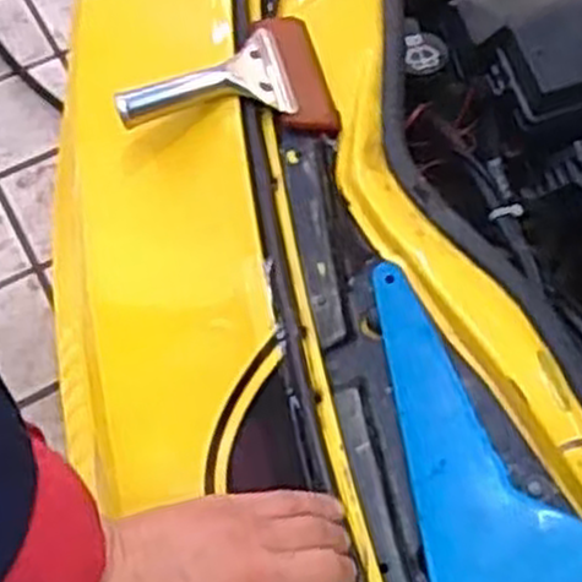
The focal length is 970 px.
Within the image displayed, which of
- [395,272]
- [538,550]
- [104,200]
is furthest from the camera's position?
[104,200]

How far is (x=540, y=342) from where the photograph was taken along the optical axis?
0.66m

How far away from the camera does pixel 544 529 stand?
60.5 cm

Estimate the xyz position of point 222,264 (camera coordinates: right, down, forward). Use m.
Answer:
(-0.128, -0.054, 1.873)

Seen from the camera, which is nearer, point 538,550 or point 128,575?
point 128,575

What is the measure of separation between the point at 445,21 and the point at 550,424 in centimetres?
39.6

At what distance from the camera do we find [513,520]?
613 millimetres

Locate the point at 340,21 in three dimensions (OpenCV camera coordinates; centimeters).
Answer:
(4.1, -23.0, 81.2)

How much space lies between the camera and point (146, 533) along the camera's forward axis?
0.55m

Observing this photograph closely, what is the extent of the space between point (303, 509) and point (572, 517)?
6.64 inches

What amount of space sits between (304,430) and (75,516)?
19.4 centimetres

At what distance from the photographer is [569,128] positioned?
32.92 inches

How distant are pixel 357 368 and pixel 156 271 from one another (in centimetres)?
126.0

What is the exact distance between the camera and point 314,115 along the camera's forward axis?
0.77 metres

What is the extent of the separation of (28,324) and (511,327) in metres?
1.18

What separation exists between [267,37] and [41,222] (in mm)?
1085

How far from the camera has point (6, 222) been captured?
1.73m

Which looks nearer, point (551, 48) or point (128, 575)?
point (128, 575)

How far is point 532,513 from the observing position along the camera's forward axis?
612 mm

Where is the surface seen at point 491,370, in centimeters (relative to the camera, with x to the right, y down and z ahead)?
(13.7, 5.4, 66.2)

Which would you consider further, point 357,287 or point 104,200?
point 104,200

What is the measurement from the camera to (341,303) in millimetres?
707

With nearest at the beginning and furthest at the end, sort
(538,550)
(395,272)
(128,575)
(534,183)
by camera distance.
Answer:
(128,575)
(538,550)
(395,272)
(534,183)
